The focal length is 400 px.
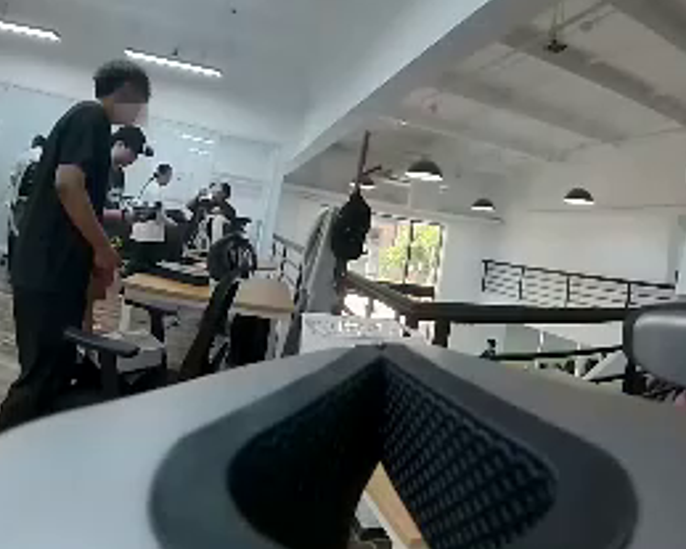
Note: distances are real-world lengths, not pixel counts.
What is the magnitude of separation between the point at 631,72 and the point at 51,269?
5.946 m

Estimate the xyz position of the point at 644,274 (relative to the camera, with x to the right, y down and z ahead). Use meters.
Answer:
(5.133, 0.283, 5.935)

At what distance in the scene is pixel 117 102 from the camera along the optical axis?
4.850 feet

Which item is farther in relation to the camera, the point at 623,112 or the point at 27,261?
the point at 623,112

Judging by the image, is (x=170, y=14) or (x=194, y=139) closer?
(x=170, y=14)

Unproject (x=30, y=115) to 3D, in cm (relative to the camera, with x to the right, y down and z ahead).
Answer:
(-443.5, -190.9, 455.0)

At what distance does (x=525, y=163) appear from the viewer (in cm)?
707.0

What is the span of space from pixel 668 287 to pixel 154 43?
29.804 feet

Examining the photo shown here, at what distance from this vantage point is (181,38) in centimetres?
501.5

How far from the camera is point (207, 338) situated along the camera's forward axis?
4.408ft

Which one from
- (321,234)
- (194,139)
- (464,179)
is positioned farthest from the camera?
(464,179)

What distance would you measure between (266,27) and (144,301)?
13.975 feet

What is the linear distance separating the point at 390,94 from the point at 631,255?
6143mm

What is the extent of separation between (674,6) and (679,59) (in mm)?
1400

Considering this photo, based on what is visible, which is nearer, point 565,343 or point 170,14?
point 170,14

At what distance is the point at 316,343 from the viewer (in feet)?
3.933

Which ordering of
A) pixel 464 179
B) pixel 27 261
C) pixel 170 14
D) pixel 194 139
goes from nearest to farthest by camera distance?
pixel 27 261 < pixel 170 14 < pixel 194 139 < pixel 464 179

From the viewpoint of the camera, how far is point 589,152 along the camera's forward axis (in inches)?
248.55

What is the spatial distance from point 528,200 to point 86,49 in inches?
314.66

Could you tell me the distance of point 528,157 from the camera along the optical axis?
264.55 inches

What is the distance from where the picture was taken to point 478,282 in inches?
292.60

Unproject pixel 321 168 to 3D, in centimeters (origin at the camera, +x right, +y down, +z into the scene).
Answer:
(-36.2, -169.8, 633.2)

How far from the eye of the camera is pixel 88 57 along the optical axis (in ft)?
15.310
